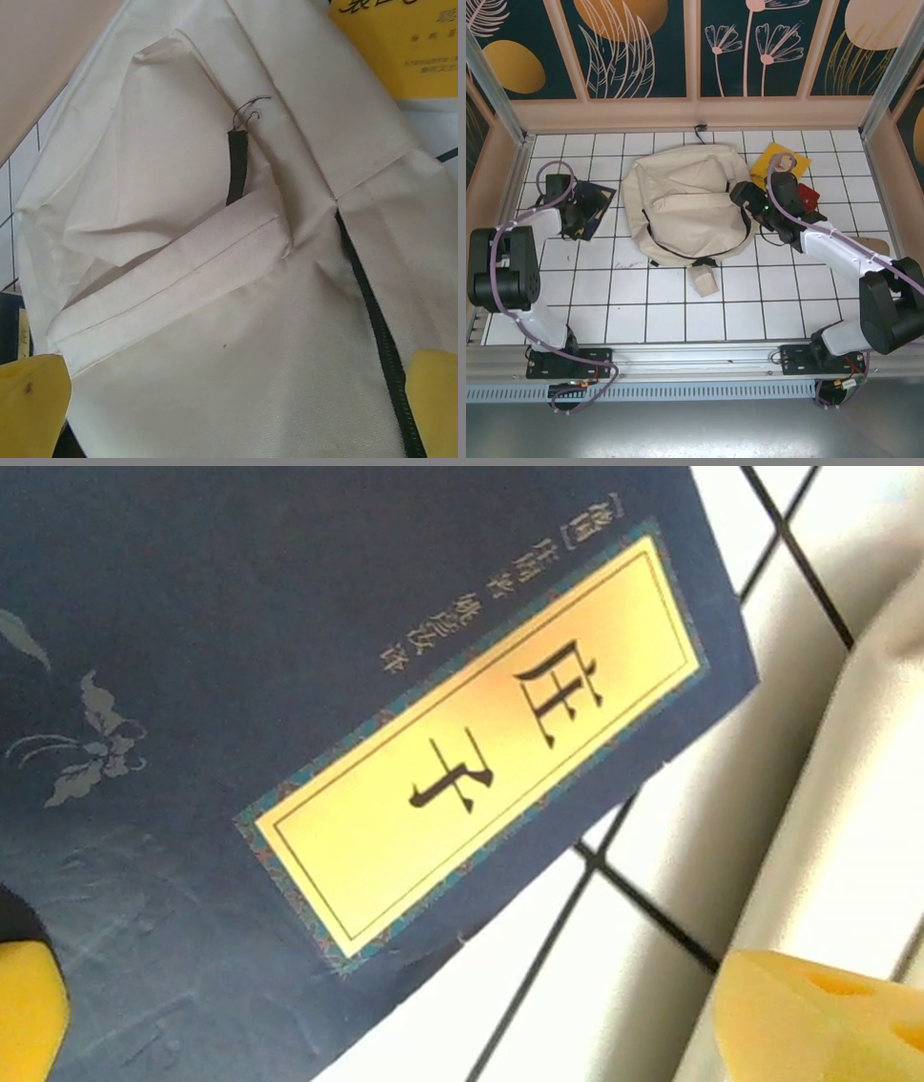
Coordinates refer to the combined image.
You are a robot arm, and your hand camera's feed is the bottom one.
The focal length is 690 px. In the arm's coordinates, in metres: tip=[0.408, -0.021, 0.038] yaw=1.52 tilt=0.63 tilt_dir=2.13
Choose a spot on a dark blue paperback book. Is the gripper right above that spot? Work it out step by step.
Dark blue paperback book: at (258, 570)
Going straight down, the gripper lands at: (319, 926)
Gap right in the picture ~ -0.010 m
Gap up in the picture ~ 0.057 m
Picture right, in the arm's axes = (cos(yaw), sin(yaw)) = (cos(1.52), sin(1.52)) = (0.051, 0.999)
Picture up, in the arm's axes = (-sin(yaw), cos(yaw)) = (-0.999, 0.051)
Move = gap right * picture right + gap up * picture up = -0.010 * (0.051, 0.999) + 0.057 * (-0.999, 0.051) = (-0.057, -0.007) m
Goal = tip + move = (0.408, -0.021) + (-0.057, -0.007) = (0.351, -0.028) m
Length of the move = sqrt((-0.057)**2 + (-0.007)**2) = 0.057 m
Lined up (within 0.02 m)? 0.057 >= 0.02, so no
